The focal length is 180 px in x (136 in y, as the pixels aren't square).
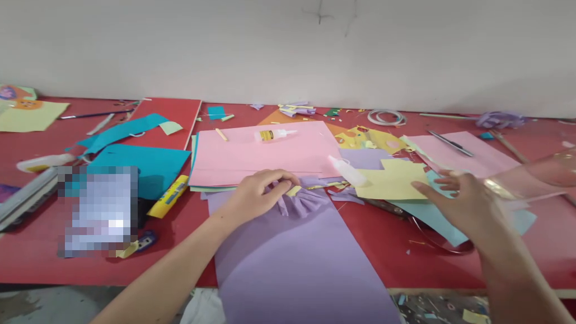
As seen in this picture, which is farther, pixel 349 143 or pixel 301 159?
pixel 349 143

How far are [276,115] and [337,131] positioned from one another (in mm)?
173

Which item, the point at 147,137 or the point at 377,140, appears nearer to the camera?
the point at 147,137

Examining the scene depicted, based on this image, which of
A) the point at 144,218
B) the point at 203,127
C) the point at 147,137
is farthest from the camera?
the point at 203,127

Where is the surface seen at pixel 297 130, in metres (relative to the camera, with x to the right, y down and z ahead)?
(0.022, -0.104, 0.445)

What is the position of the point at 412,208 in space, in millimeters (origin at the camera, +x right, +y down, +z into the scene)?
(214, 108, 313)

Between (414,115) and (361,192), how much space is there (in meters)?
0.426

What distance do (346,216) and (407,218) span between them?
0.097 meters

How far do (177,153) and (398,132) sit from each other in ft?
1.811

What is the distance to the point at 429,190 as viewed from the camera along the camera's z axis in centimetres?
29.8

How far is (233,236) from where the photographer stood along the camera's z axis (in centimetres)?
26.1

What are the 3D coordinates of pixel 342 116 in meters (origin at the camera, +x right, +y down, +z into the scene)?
(0.154, -0.173, 0.523)

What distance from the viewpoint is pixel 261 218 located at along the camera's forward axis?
0.926ft

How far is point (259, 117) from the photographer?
481 millimetres

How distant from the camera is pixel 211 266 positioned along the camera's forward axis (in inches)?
8.89

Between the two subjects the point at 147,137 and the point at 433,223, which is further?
the point at 147,137

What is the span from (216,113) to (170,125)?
0.128 meters

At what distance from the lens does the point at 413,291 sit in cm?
23.3

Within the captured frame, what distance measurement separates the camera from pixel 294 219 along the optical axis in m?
0.276

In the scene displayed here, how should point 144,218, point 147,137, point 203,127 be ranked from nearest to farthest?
1. point 144,218
2. point 147,137
3. point 203,127

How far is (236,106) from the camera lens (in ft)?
1.706

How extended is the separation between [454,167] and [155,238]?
60.6 centimetres

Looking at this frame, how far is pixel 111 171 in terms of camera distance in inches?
10.56
